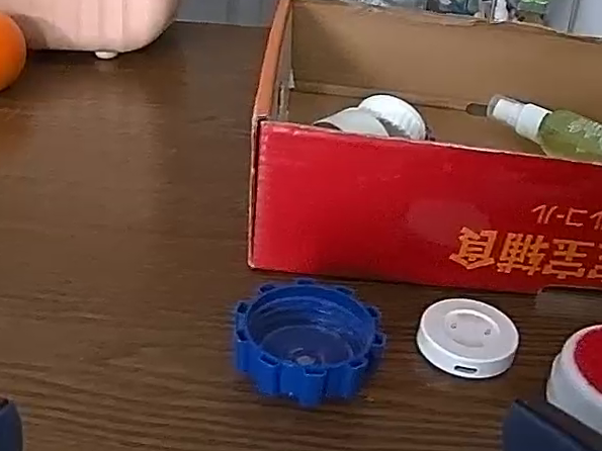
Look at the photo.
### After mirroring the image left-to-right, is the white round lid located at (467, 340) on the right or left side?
left

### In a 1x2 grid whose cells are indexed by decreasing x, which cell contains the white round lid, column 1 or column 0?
column 0

